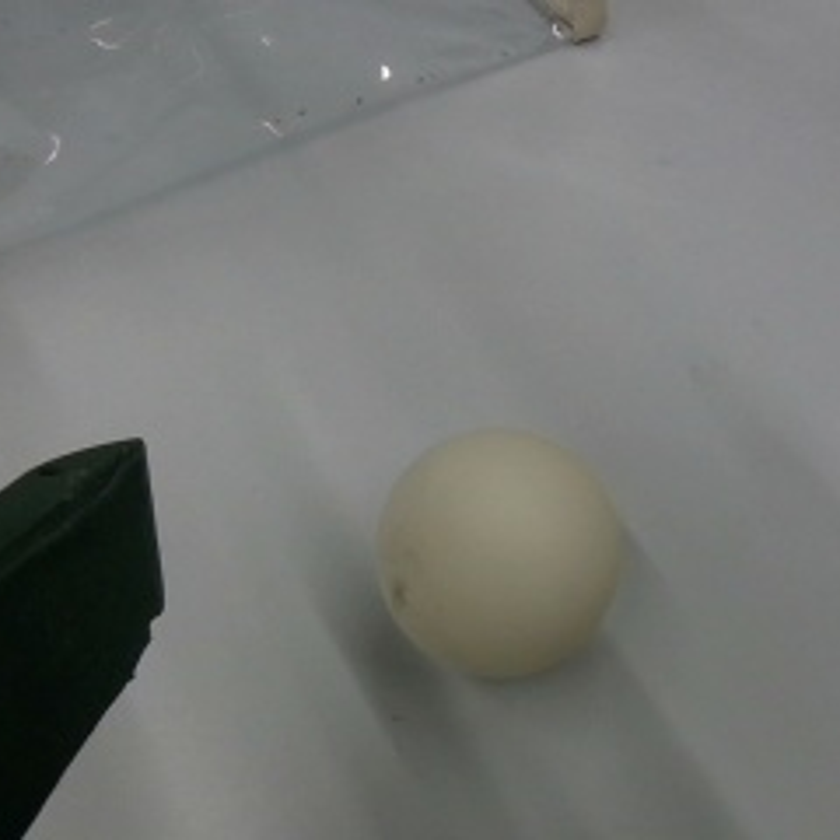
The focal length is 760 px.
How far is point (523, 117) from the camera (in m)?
0.199
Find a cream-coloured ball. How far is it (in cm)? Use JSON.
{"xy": [502, 526], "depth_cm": 10.8}
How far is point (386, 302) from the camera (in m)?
0.170
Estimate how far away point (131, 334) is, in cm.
16.2
